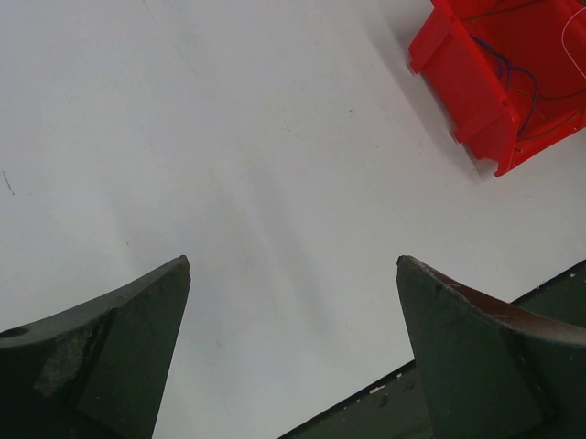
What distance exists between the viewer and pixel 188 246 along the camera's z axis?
0.335 m

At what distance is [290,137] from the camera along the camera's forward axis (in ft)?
1.198

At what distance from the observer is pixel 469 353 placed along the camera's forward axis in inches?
3.51

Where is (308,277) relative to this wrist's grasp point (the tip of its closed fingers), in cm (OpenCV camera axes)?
(1.3, 3.5, 19.3)

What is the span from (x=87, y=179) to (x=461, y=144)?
0.382 metres

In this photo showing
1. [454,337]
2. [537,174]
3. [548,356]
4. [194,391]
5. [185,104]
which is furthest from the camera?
[537,174]

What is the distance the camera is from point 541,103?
1.269ft

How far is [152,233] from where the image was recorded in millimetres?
333

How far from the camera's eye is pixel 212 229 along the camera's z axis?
340 millimetres

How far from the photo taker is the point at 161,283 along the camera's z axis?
11.9 centimetres

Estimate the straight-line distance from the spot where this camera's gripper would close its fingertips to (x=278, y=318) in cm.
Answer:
19.7

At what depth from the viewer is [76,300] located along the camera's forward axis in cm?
31.6

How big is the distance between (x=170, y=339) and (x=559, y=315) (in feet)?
1.285

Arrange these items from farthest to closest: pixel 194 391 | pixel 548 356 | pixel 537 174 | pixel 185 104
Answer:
pixel 537 174
pixel 185 104
pixel 194 391
pixel 548 356

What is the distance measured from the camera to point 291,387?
1.059 feet

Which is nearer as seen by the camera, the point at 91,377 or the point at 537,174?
the point at 91,377

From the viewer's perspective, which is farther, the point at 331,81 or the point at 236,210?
the point at 331,81

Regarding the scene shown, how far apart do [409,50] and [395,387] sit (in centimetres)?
35.1

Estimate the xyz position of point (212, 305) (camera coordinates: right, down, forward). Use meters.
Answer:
(-0.076, 0.076, 0.328)

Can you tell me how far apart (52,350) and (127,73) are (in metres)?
0.362

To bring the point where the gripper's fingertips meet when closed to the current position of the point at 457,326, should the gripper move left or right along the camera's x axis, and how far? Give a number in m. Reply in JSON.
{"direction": "right", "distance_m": 0.045}

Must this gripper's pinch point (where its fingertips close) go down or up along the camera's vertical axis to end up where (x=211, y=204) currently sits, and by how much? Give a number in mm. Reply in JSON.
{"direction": "up", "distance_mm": 35}

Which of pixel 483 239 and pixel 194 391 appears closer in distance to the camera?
pixel 194 391

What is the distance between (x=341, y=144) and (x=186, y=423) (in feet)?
0.979

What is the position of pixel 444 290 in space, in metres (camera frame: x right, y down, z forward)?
(0.043, 0.020, 0.104)

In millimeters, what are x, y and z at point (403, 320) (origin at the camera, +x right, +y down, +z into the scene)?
(103, 95, 344)

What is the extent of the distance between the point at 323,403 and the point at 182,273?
0.794 ft
